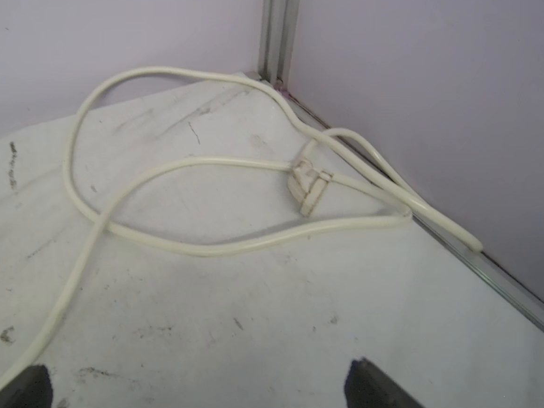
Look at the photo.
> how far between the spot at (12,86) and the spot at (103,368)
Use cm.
roughly 29.8 cm
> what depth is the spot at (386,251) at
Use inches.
roughly 9.8 in
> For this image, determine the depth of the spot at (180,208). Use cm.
roughly 24.3 cm
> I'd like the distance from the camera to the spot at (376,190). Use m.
roughly 0.278 m
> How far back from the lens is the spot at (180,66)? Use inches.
roughly 15.2 in
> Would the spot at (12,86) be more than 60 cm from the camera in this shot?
no
